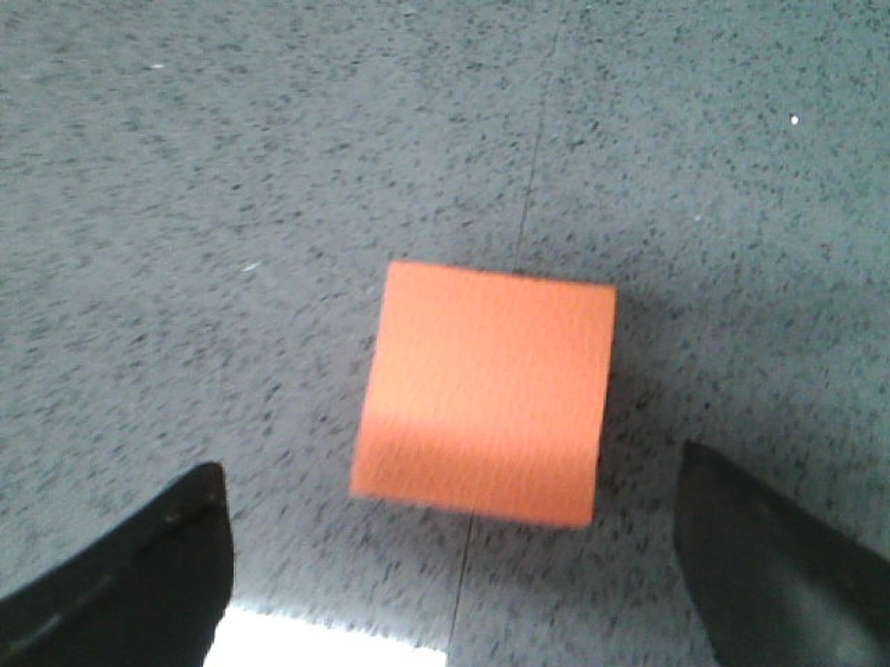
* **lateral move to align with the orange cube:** right 8 mm
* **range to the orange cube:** 172 mm
